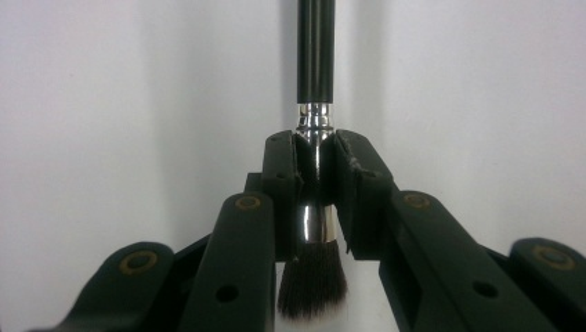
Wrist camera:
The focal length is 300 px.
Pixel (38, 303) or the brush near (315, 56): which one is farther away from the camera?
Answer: Pixel (38, 303).
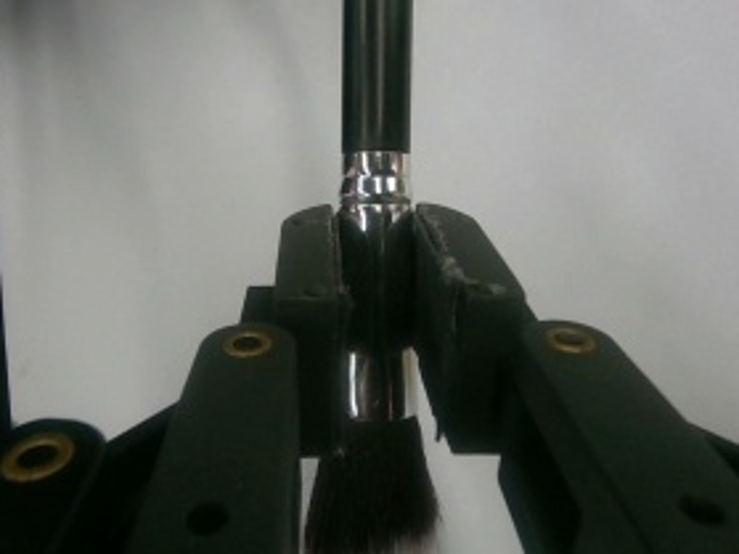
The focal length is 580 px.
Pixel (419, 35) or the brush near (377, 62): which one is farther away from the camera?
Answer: Pixel (419, 35).
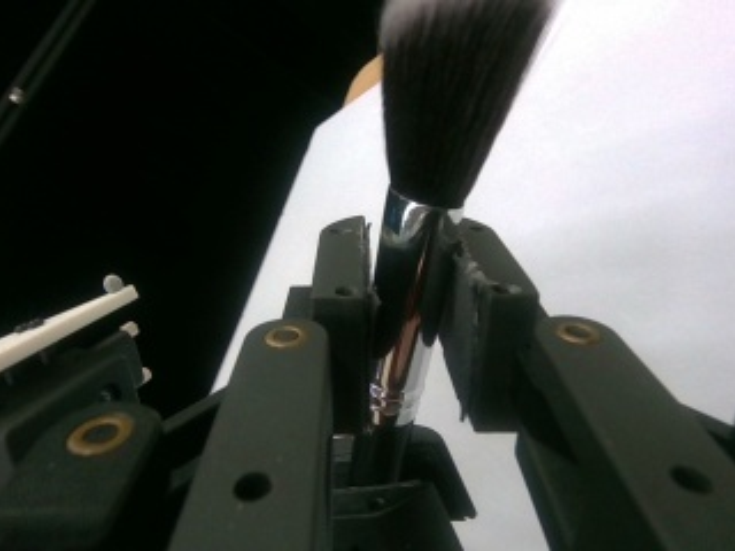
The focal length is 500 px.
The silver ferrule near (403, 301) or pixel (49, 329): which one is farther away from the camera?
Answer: Pixel (49, 329).
